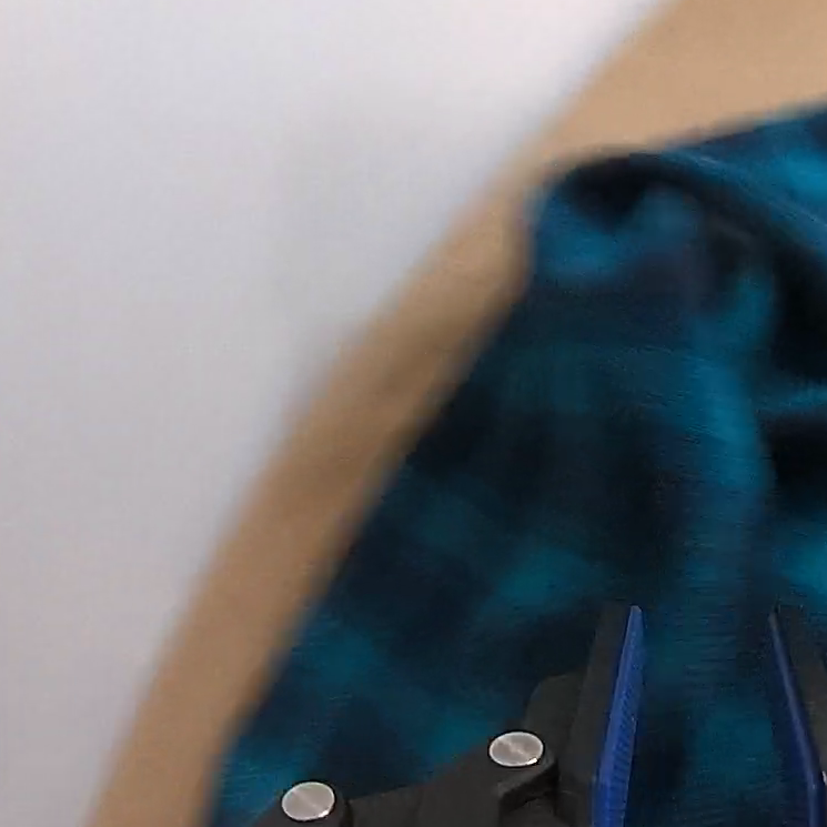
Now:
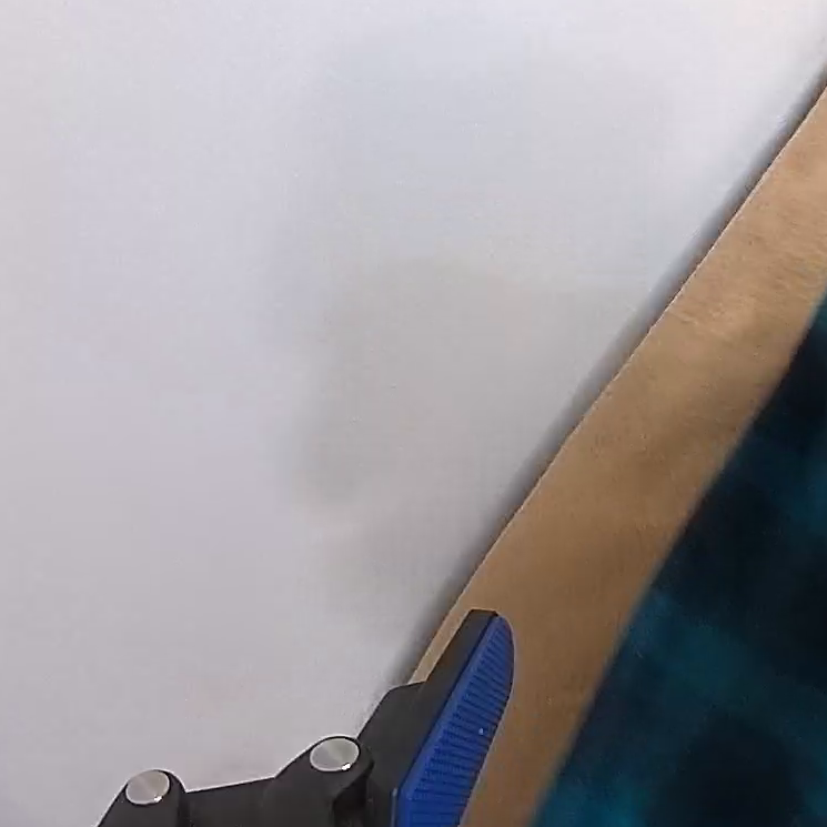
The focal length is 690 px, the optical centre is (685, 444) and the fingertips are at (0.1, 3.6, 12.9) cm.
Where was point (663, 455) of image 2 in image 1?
[409, 369]
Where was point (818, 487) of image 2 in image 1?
[507, 369]
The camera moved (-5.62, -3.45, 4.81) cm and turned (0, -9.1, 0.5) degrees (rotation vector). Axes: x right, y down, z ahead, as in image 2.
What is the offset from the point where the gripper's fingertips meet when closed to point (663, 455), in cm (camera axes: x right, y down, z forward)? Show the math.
Same point in image 1: (409, 369)
Lens distortion: too large to triangulate
Depth by eye ≈ 21.9 cm
Right of the camera = (x - centre x) · depth / focal length = (663 - 685) · 21.9 / 690 = -0.7 cm
Down from the camera = (y - centre y) · depth / focal length = (455 - 444) · 21.9 / 690 = 0.3 cm
Offset = (right, down, depth) - fingertips = (-0.7, 0.3, 21.9) - (0.1, 3.6, 12.9) = (-0.8, -3.3, 9.0) cm
Between the fingers? no
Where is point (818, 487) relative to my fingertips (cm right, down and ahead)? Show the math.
Same point in image 1: (507, 369)
Lens distortion: small
Corrected for the turn = (507, 369) rotated by (0, 9.1, -0.5) degrees = (620, 372)
Disparity in x = 620 - 818 = -198 px
Pixels from centre = 620 - 685 = -65 px
Depth = (focal length · move right - pixels from centre · move ahead) / disparity = (690 · (-5.62) - (-65) · 4.81) / (-198) = (-3877.8 - (-312.65)) / (-198) = -3565.15 / (-198) = 18.0 cm
Right of the camera = (x - centre x) · depth / focal length = (818 - 685) · 18.0 / 690 = 3.5 cm
Down from the camera = (y - centre y) · depth / focal length = (487 - 444) · 18.0 / 690 = 1.1 cm
Offset = (right, down, depth) - fingertips = (3.5, 1.1, 18.0) - (0.1, 3.6, 12.9) = (3.4, -2.5, 5.1) cm
Between the fingers? no
